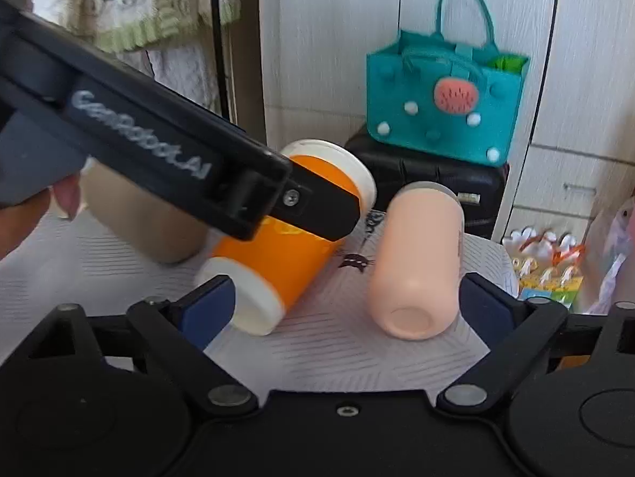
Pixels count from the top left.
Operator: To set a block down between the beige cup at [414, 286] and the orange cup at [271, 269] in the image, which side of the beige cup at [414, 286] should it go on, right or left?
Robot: Left
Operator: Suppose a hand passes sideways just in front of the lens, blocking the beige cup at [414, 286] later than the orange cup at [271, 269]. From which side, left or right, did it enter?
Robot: Left
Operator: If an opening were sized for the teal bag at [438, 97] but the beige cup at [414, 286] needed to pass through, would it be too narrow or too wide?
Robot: Too wide
